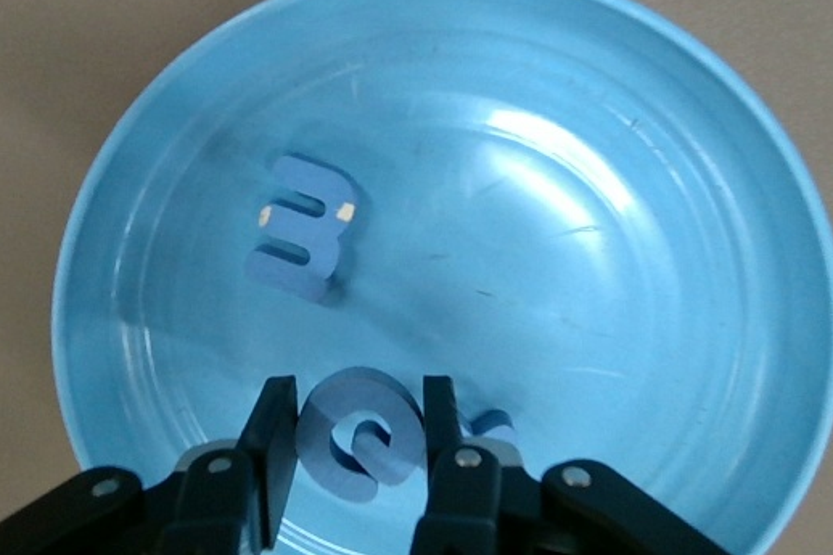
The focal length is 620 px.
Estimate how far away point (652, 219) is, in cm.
16.7
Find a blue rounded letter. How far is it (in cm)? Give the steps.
Position in the image: (362, 446)
Opposite edges: (303, 464), (416, 402)
Size in pixels = √((416 - 303)² + (464 - 402)²) = 129 px
Physical size ≈ 3.0 cm
Depth = focal length · physical size / size in pixels = 620 · 3.0 / 129 = 14.4 cm
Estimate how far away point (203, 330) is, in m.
0.175
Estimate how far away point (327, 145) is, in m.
0.167
